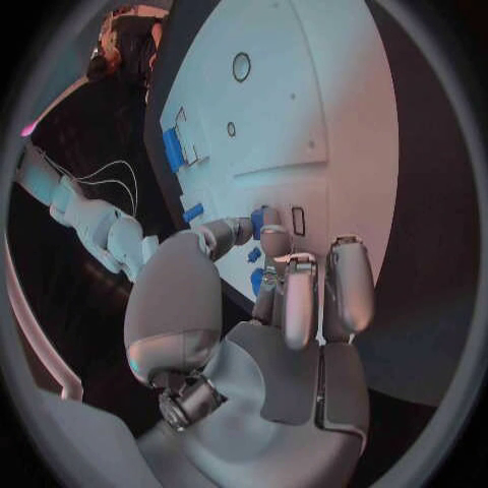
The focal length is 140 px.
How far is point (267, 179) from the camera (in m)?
0.129
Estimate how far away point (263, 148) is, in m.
0.110
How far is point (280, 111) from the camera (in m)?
0.084
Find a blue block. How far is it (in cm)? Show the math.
Position in the image: (172, 144)
Endpoints: (168, 130), (177, 169)
Apparent size = √((177 − 168)² + (169 − 130)²) = 40 px
True size ≈ 6.0 cm
Distance from the camera = focal length × true size ÷ apparent size = 140 × 6.0 ÷ 40 = 21.0 cm
